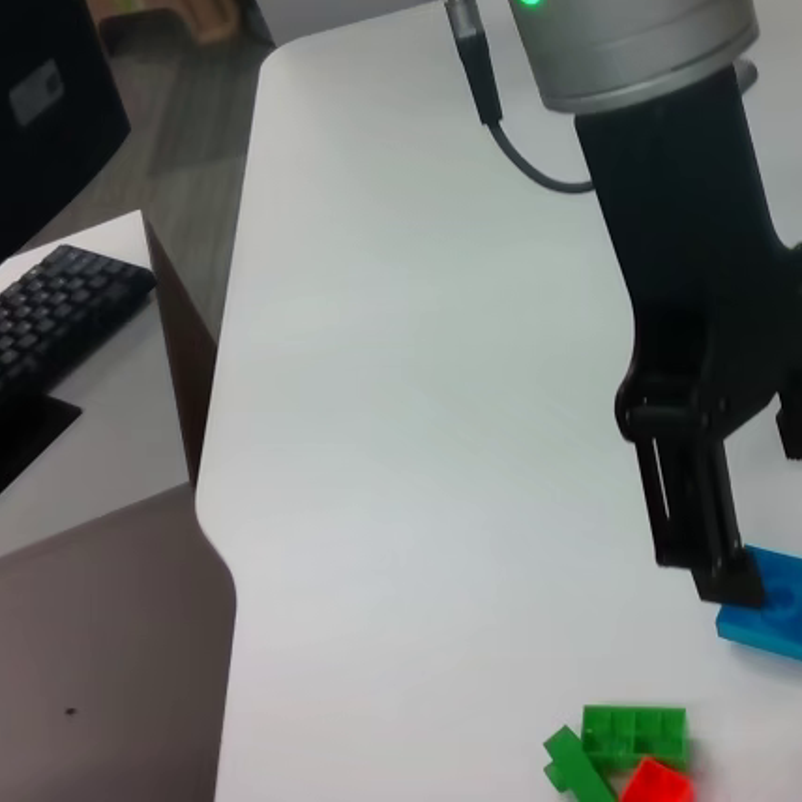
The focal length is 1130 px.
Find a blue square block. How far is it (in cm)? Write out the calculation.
Pixel: (787, 624)
Opposite edges: (766, 649), (791, 556)
Span in pixels = √((791 − 766)² + (649 − 556)²) = 96 px
True span ≈ 3.3 cm
Distance = focal length × true span / span in pixels = 1130 × 3.3 / 96 = 38.8 cm
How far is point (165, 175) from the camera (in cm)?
222.9
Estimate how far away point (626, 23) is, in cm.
25.8
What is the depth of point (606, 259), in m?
0.52
